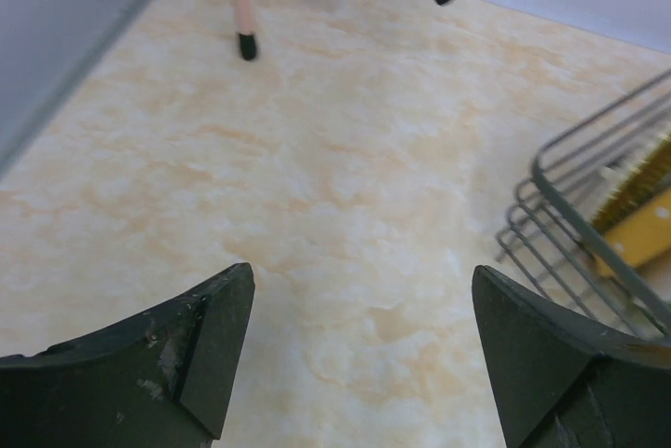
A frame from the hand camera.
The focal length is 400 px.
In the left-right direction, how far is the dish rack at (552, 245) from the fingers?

17.3 cm to the right

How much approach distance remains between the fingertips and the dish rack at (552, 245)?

~13.7 cm

